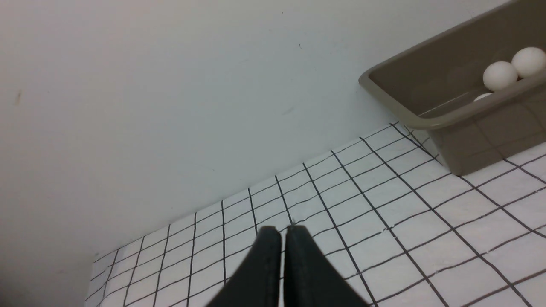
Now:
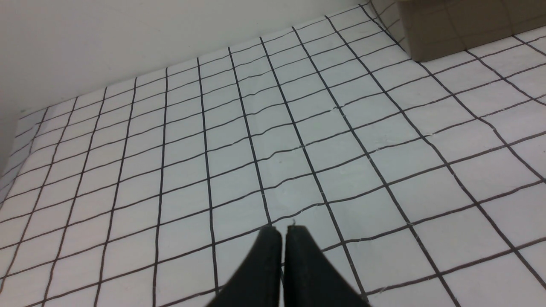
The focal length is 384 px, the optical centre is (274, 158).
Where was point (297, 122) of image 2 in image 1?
[349, 246]
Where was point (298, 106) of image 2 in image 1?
[348, 229]
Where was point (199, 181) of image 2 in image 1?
out of view
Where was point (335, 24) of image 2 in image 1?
[371, 144]
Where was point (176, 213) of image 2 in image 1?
out of view
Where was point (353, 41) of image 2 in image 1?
[391, 159]
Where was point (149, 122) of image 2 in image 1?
[210, 257]
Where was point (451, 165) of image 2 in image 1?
[515, 286]
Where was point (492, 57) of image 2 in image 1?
[532, 164]
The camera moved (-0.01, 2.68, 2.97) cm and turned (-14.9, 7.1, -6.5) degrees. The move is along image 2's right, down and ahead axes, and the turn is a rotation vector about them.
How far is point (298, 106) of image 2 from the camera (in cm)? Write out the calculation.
Match in image 1: (348, 229)
Lens distortion: small
With the camera's turn undone = (348, 229) rotated by (14.9, -7.1, 6.5) degrees = (296, 133)
Shift in y = 133 - 106 = 27 px
Pixels from centre = 133 - 158 = -25 px
Depth = (focal length * move down - pixels from centre * move ahead) / shift = (384 * 2.68 - (-25) * 2.97) / 27 = (1029.12 - (-74.25)) / 27 = 1103.37 / 27 = 40.9 cm
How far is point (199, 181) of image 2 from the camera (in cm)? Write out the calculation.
Match in image 1: out of view, so can't triangulate
Depth by eye: about 35.5 cm
